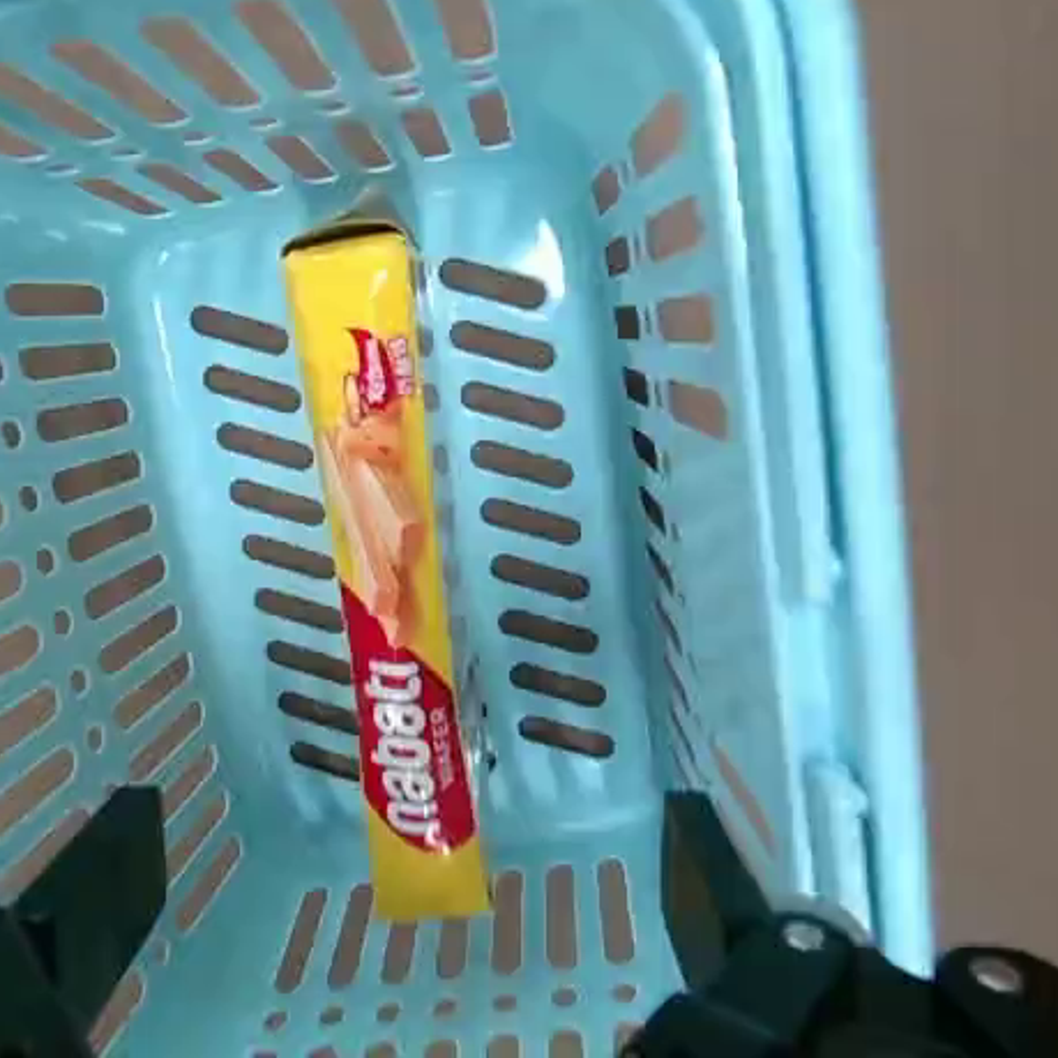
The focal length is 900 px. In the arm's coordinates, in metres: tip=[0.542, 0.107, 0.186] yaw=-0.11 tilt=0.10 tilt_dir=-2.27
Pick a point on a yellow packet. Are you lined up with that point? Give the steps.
Yellow packet: at (390, 667)
Where the gripper would land: (458, 630)
Error right in the image ≈ -0.018 m
Error up in the image ≈ -0.008 m
Image right, in the arm's axes = (cos(yaw), sin(yaw)) = (cos(-0.11), sin(-0.11)) = (0.994, -0.110)
Image up, in the arm's axes = (-sin(yaw), cos(yaw)) = (0.110, 0.994)
Move = error right × image right + error up × image up = -0.018 × (0.994, -0.110) + (-0.008) × (0.110, 0.994) = (-0.019, -0.006) m
Goal = tip + move = (0.542, 0.107) + (-0.019, -0.006) = (0.523, 0.101) m
Distance to move = √((-0.019)² + (-0.006)²) = 0.01992 m
Lined up (within 0.02 m)? 0.01992 < 0.02, so yes
